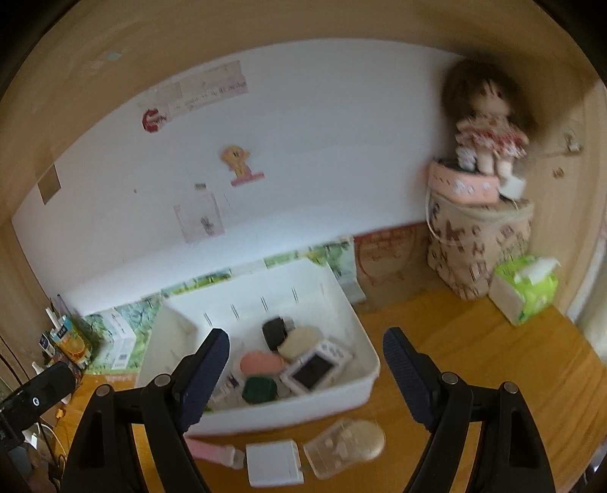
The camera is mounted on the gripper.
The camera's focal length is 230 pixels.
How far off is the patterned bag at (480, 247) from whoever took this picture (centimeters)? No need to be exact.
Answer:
28
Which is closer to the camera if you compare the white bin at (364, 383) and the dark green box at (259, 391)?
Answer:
white bin
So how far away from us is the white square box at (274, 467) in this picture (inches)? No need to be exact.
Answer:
7
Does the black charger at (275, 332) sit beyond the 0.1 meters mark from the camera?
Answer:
Yes.
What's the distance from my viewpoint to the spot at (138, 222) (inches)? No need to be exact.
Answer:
12
